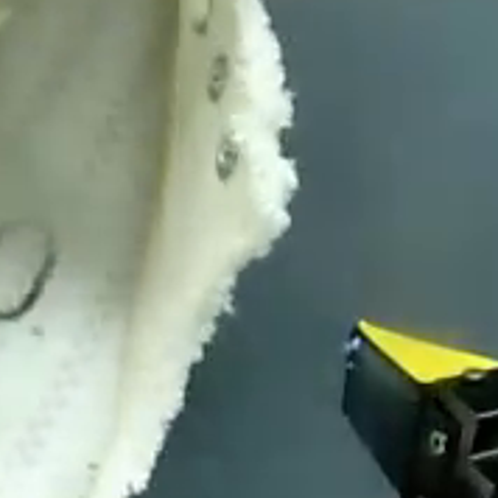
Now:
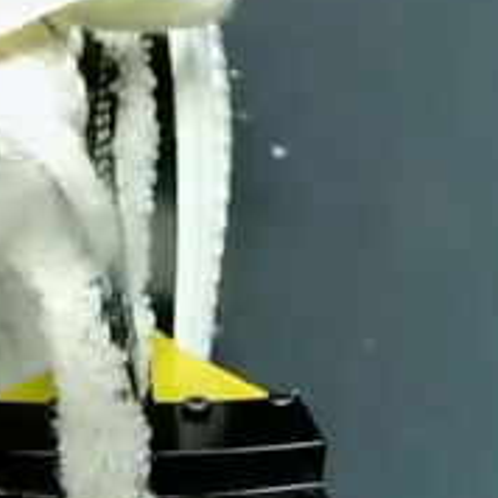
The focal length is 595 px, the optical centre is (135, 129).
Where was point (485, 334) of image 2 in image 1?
[447, 307]
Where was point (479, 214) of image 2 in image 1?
[440, 198]
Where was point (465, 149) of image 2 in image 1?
[429, 143]
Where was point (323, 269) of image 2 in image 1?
[316, 215]
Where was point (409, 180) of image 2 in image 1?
[386, 157]
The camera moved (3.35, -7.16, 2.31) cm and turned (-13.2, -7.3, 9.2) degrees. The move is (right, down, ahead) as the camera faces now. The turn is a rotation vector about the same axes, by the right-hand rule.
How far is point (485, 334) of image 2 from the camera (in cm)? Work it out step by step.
Same point in image 1: (447, 307)
Lens distortion: too large to triangulate
Estimated depth ≈ 17.6 cm
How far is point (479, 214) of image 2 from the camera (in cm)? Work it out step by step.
Same point in image 1: (440, 198)
Lens distortion: too large to triangulate
Estimated depth ≈ 17.7 cm
